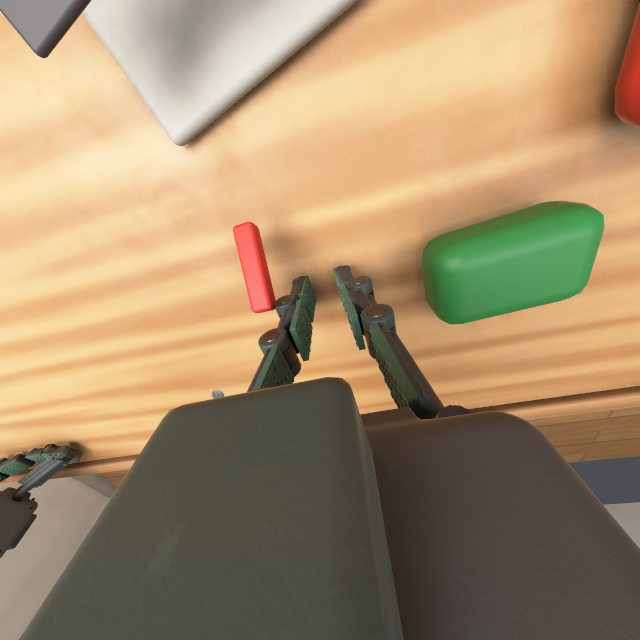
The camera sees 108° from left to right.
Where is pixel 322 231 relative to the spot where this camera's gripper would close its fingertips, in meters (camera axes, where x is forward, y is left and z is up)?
(-0.005, 0.003, 0.046)

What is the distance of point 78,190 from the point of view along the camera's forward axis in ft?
0.516

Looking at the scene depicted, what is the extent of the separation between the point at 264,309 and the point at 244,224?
0.170 feet

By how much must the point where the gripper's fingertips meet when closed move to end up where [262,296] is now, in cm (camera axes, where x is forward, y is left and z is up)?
(-3.2, 4.0, -0.4)

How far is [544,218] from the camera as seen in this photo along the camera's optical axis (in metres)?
0.126

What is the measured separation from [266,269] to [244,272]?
13 mm

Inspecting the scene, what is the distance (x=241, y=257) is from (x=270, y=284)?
23 millimetres

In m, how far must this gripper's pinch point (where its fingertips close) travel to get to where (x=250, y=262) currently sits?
0.059

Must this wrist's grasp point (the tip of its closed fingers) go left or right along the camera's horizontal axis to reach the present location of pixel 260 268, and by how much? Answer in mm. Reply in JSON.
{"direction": "left", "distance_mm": 41}

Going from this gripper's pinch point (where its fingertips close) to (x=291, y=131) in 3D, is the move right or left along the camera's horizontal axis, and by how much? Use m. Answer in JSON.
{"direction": "left", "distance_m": 0.022}

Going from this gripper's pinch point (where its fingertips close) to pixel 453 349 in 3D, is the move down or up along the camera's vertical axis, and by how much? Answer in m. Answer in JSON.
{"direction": "down", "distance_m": 0.046}

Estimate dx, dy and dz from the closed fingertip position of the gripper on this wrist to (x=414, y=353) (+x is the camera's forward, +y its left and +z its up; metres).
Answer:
(0.055, -0.087, -0.050)

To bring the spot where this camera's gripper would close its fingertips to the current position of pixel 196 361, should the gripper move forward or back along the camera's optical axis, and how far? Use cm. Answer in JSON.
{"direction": "forward", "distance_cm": 7.0}

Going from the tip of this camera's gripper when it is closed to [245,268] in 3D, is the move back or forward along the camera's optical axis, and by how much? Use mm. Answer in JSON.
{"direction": "back", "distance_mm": 31}

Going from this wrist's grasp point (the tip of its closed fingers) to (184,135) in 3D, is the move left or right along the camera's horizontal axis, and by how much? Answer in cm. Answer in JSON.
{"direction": "left", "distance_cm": 8.2}

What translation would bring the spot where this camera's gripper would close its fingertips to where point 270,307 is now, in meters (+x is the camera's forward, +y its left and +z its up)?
(-0.031, 0.035, -0.010)

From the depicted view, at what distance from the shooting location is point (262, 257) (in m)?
0.142

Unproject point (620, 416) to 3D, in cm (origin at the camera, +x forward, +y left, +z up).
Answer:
(141.9, -183.3, -58.9)

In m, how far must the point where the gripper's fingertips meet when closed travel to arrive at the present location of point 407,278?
0.067

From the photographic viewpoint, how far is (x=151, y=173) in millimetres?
150
